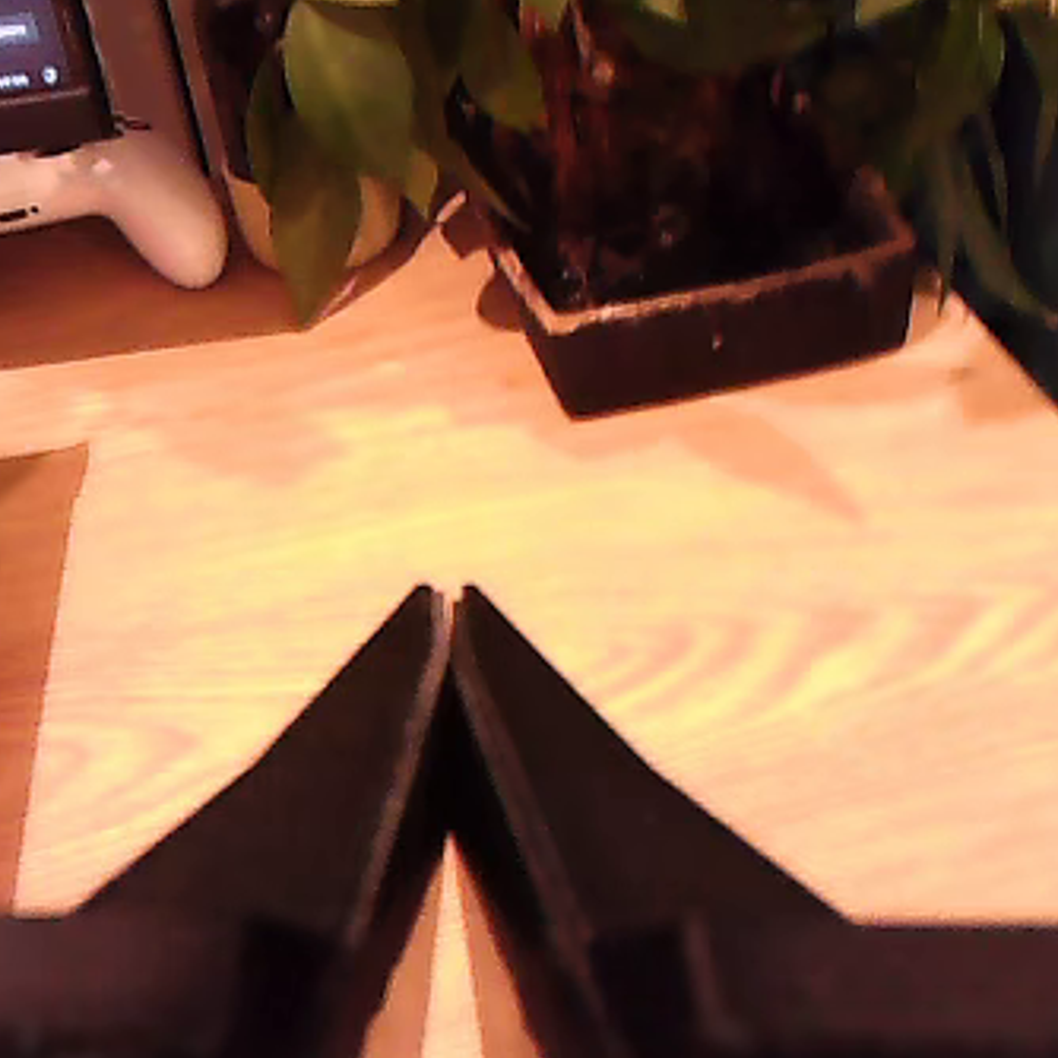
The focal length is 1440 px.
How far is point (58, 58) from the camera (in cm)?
41.6
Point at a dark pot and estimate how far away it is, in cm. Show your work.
Location: (825, 315)
Endpoints: (523, 320), (912, 270)
Span in pixels = √((912 − 523)² + (320 − 270)²) = 392 px
Physical span ≈ 12.1 cm
Distance = focal length × physical span ÷ span in pixels = 1440 × 12.1 ÷ 392 = 44.4 cm
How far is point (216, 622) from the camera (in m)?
0.41
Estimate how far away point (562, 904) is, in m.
0.08
